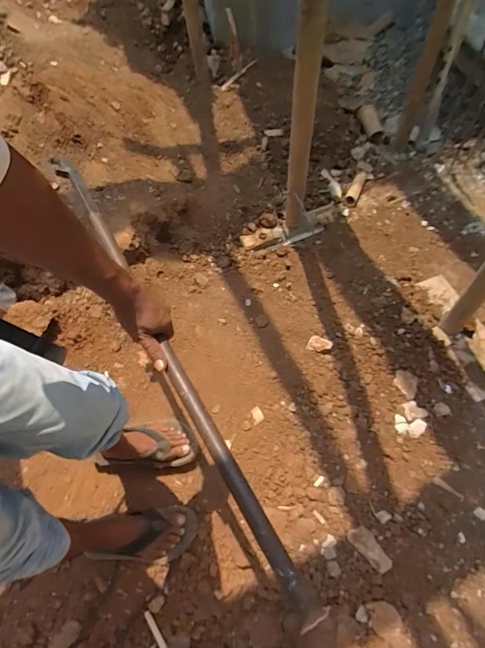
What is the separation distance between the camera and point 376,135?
1.75 m

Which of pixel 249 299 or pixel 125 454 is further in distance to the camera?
pixel 249 299

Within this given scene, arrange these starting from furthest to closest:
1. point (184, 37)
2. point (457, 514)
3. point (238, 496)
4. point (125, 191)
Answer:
point (184, 37), point (125, 191), point (457, 514), point (238, 496)

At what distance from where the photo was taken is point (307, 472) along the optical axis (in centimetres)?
100.3

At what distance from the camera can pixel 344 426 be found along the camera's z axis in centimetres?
106.6

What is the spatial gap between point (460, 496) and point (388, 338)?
46.8cm

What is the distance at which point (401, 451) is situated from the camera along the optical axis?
1.04 meters

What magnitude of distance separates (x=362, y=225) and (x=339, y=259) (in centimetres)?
22.8

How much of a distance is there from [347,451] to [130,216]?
3.416 feet

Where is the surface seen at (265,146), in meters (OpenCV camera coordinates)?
(0.095, -0.730, 1.552)

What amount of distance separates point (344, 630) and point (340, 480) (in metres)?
0.31

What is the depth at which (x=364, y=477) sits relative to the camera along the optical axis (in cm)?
101.5

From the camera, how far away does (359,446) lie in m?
1.05

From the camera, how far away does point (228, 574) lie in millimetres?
896

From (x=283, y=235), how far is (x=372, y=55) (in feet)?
4.38

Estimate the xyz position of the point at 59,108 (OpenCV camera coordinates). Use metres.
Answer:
(-0.684, -0.806, 1.410)

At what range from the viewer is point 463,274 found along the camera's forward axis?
4.425ft

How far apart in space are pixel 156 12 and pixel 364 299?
5.919 ft

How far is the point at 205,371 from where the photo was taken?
3.856 feet

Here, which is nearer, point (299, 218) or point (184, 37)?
point (299, 218)

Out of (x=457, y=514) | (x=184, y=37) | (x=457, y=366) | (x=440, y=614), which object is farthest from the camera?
(x=184, y=37)

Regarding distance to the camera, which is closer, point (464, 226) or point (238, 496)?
point (238, 496)

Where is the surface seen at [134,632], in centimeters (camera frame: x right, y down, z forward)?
(-24.5, 69.9, 85.5)
